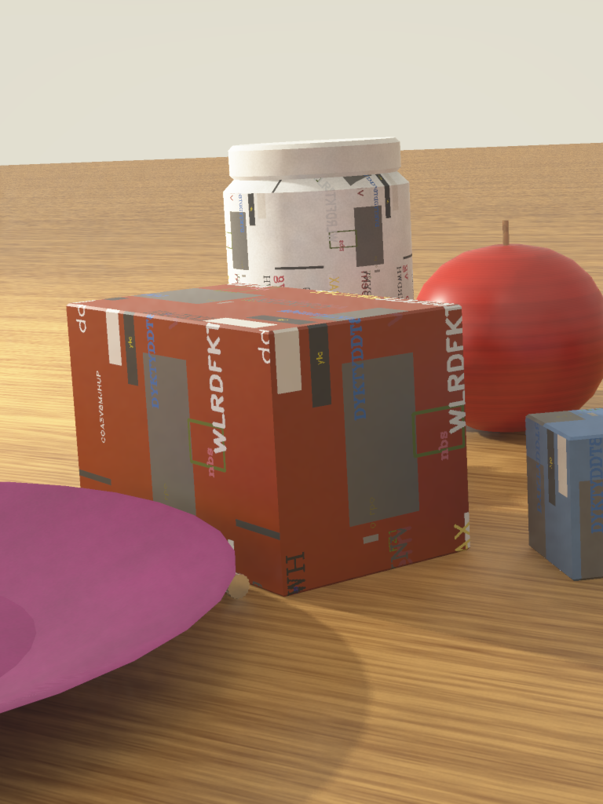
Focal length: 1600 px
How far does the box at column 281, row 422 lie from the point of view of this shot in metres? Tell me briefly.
About 0.445 m from the camera.
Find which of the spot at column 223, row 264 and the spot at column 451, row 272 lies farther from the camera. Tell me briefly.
The spot at column 223, row 264 is farther.
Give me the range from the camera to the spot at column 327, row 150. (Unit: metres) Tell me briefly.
Looks like 0.677 m.
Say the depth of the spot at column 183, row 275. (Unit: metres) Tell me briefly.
1.421 m from the camera.
